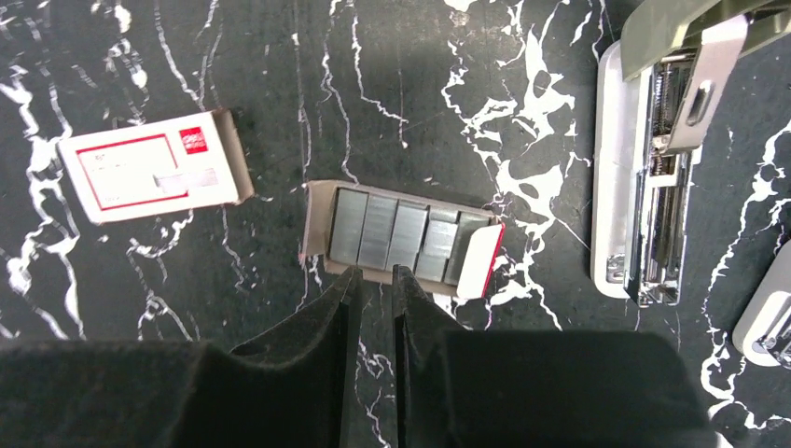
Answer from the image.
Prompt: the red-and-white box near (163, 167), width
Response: 1.4 inches.

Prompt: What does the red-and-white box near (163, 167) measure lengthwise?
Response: 2.8 inches.

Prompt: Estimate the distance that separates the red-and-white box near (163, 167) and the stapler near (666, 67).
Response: 7.3 inches.

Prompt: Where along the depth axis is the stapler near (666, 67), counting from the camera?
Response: 4.9 inches.

